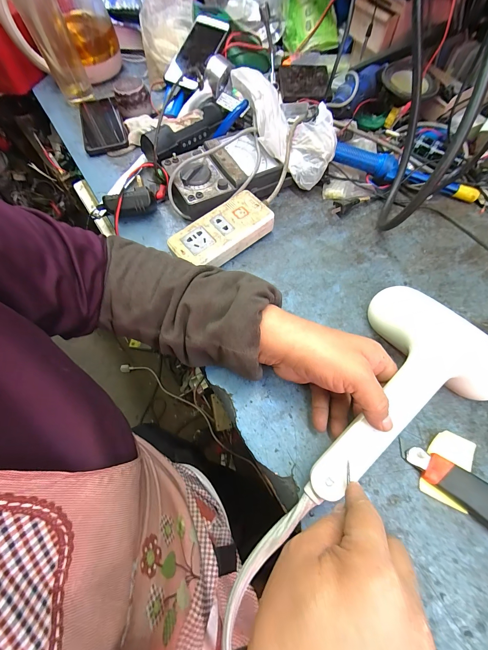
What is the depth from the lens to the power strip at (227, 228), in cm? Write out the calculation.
Edges: (182, 259), (266, 205)
Physical span across the line of sight ≈ 14.4 cm
Span in the image = √((266 − 182)² + (259 − 205)²) = 100 px
Focal length ≈ 260 px
Distance from the camera = focal length × physical span ÷ span in the image = 260 × 14.4 ÷ 100 = 37.4 cm
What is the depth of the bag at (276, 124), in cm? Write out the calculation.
Edges: (232, 69), (325, 171)
Physical span across the line of sight ≈ 21.1 cm
Span in the image = √((325 − 232)² + (171 − 69)²) = 138 px
Distance from the camera = focal length × physical span ÷ span in the image = 260 × 21.1 ÷ 138 = 39.8 cm
